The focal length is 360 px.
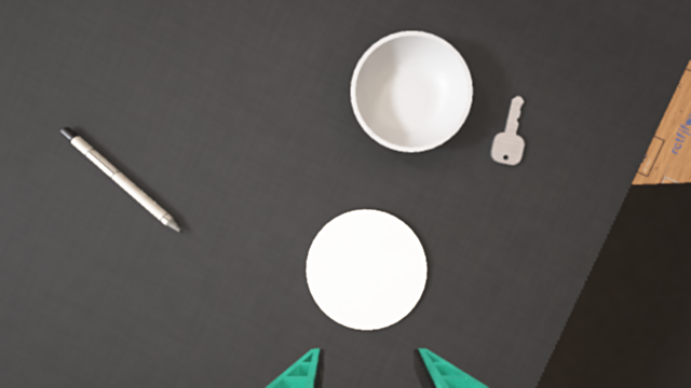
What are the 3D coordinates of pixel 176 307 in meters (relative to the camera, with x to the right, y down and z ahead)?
(-0.131, 0.088, 0.275)

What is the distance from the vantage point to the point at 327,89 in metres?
0.27

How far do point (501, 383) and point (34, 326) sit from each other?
0.36m

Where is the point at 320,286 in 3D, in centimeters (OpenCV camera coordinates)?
(-1.9, 7.0, 26.8)

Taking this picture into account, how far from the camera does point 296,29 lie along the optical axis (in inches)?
10.76

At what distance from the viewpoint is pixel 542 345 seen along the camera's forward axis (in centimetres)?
26.8

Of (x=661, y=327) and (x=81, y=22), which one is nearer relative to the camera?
(x=81, y=22)

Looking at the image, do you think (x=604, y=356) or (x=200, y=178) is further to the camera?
(x=604, y=356)

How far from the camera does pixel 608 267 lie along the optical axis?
2.304 feet

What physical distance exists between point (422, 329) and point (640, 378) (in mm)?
512

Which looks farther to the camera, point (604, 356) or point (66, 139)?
point (604, 356)

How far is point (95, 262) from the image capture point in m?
0.28

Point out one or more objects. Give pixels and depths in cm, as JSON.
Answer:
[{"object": "bowl", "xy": [411, 91], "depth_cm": 26.7}, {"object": "pen", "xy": [120, 178], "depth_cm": 26.9}, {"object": "coaster", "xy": [366, 269], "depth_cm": 26.7}, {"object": "key", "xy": [509, 138], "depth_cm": 26.5}]

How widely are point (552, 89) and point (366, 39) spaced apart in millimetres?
146

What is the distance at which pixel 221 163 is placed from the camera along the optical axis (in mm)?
275

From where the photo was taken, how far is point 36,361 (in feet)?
0.91

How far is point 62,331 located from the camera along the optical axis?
27.8 cm

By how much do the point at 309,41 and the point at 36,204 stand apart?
24.9cm
